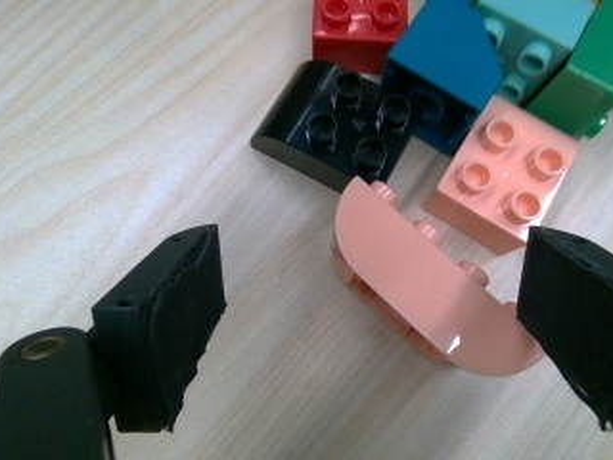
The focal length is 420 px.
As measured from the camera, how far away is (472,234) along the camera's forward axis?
0.133m

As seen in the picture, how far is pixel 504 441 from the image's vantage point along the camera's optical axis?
0.121m

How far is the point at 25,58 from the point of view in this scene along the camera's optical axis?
0.520ft

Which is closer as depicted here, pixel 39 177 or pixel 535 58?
pixel 535 58

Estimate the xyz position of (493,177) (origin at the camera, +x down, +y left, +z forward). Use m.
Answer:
(-0.015, -0.054, 0.116)

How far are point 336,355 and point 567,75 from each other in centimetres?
11.0

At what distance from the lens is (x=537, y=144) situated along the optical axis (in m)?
0.124

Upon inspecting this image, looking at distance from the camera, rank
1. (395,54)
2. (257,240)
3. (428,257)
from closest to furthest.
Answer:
(428,257) → (395,54) → (257,240)

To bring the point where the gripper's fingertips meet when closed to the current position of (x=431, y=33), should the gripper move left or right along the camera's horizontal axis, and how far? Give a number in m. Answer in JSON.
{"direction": "right", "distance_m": 0.020}

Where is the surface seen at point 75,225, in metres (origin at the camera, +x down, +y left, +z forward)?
(-0.002, 0.076, 0.143)

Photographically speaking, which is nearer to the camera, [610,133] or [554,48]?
[554,48]

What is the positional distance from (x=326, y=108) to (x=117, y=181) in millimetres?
75

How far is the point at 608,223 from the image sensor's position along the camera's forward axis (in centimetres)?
13.6

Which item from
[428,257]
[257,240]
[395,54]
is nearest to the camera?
[428,257]

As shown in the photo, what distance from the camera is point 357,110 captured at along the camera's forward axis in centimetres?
12.9

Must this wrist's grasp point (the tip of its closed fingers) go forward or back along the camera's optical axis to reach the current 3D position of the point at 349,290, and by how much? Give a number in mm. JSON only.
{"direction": "forward", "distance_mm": 21}

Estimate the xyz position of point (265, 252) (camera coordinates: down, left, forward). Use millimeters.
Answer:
(7, 13, 139)

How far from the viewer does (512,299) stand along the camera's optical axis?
0.430 ft

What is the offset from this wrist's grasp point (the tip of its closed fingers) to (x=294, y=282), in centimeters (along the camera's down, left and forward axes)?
(1.0, 2.1, 2.3)

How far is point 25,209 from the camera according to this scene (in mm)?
144

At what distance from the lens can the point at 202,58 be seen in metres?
0.156

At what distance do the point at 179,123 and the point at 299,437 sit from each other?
4.40 inches

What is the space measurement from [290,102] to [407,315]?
76 mm

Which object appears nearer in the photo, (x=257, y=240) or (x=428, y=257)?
(x=428, y=257)

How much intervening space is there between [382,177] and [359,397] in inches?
2.65

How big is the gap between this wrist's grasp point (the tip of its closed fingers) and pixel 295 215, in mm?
37

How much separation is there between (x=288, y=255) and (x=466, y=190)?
59 millimetres
